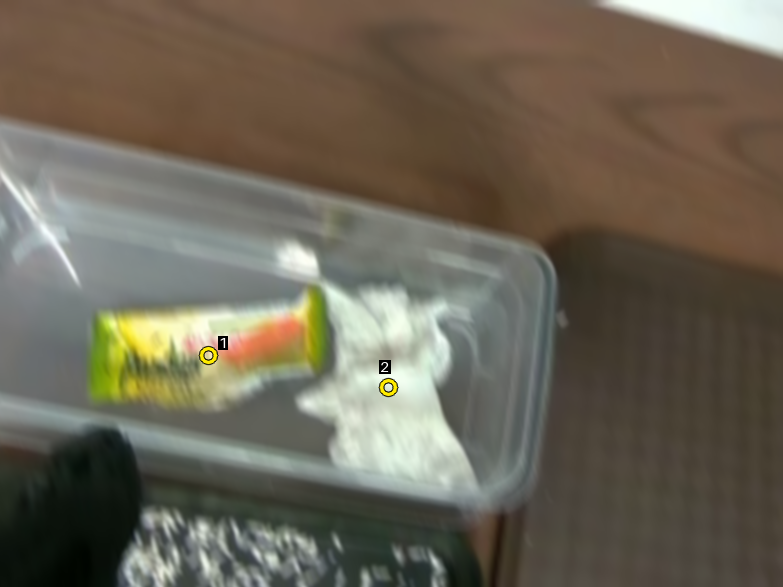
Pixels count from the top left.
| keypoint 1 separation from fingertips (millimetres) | 355 |
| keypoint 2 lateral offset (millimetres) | left by 37 |
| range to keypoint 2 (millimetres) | 401 |
